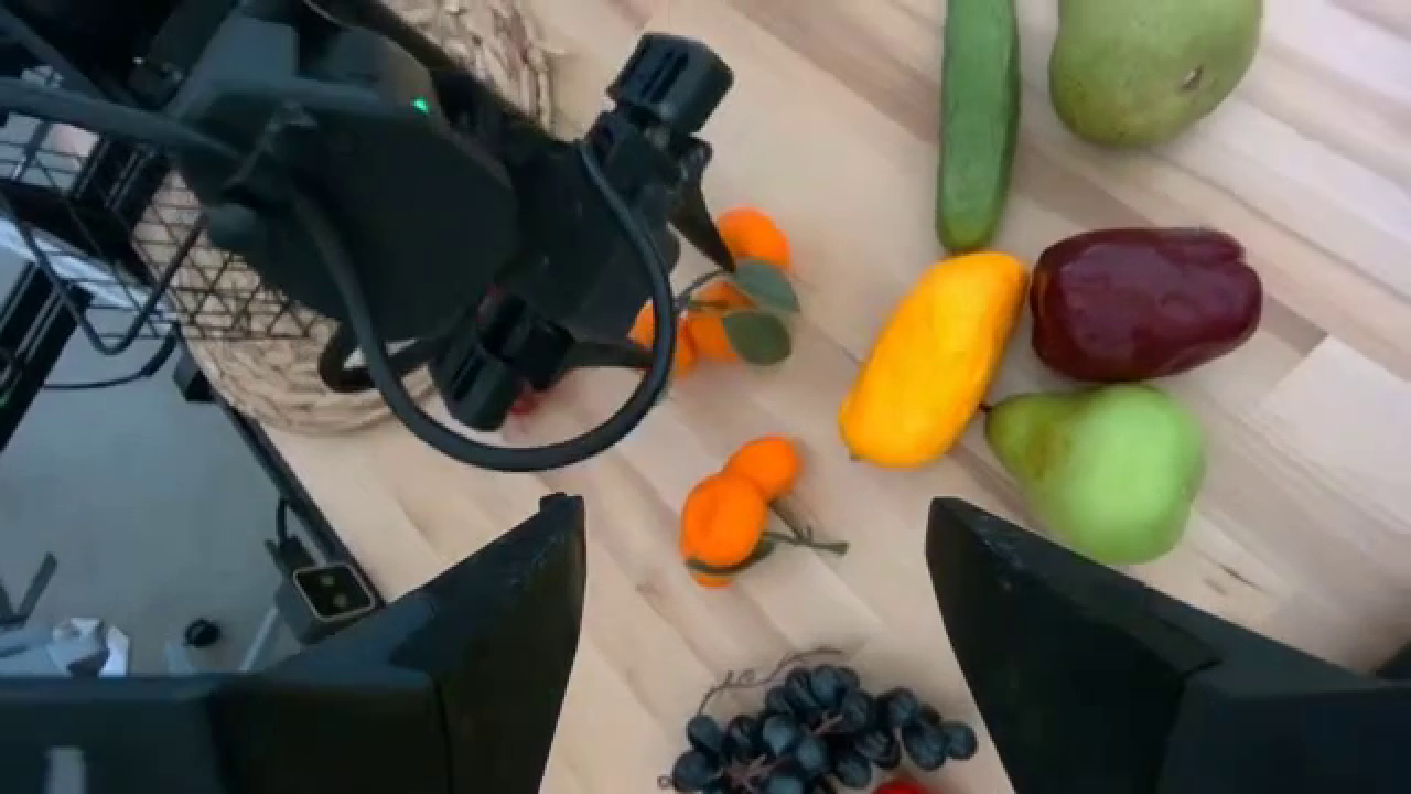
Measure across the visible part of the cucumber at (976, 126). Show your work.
Physical size ≈ 3.7 cm
Edge pixels: (939, 125), (1018, 128)
Apparent size = √((1018 − 939)² + (128 − 125)²) = 79 px
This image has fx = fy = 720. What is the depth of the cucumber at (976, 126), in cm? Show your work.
Depth = focal length × physical size / apparent size = 720 × 3.7 / 79 = 33.7 cm
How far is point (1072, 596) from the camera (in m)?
0.07
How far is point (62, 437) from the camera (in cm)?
210.8
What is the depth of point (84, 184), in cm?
63.1
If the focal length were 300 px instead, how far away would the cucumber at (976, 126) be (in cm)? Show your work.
Depth = focal length × physical size / apparent size = 300 × 3.7 / 79 = 14.1 cm
